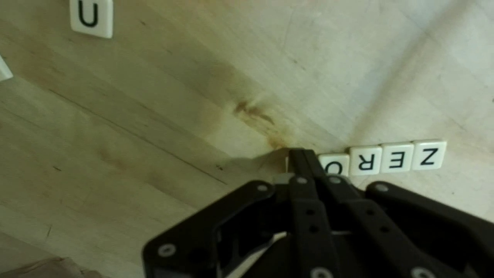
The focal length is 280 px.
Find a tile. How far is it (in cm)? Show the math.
Position in the image: (91, 12)
Endpoints: (70, 19), (113, 19)
Size in the image = 113 - 70 = 43 px
Real size ≈ 2.0 cm
Distance = focal length * real size / size in the image = 280 * 2.0 / 43 = 13.0 cm
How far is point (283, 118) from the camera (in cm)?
16.4
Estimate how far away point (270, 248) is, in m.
0.09
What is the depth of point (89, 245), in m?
0.20
